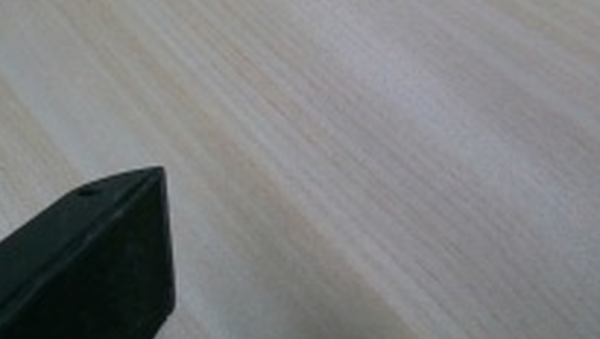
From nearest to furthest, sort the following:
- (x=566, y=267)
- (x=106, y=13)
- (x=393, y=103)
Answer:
(x=566, y=267), (x=393, y=103), (x=106, y=13)

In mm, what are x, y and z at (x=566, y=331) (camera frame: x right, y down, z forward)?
(48, 29, 110)

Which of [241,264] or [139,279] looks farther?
[241,264]

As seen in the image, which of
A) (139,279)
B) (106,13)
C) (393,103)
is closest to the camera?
(139,279)

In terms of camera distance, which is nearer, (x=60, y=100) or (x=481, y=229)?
(x=481, y=229)

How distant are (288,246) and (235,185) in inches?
0.71

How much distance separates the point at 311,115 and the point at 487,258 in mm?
49

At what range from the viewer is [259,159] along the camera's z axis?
0.138m

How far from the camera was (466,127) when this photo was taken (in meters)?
0.131

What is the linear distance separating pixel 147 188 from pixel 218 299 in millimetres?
45

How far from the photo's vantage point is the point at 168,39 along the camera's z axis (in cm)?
15.6

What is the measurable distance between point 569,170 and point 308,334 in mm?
60

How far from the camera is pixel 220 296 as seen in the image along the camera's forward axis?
127 millimetres

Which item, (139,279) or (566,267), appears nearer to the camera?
(139,279)

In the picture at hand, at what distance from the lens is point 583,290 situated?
0.112 m

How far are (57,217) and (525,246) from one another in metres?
0.081

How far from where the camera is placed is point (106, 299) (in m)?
0.079

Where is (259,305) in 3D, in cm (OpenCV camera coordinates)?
(-0.7, 2.6, 12.4)

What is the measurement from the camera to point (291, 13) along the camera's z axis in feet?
0.502

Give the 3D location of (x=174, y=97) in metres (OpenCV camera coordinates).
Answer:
(-0.027, -0.016, 0.149)

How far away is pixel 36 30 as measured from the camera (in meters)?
0.165

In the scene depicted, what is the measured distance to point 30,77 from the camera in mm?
159
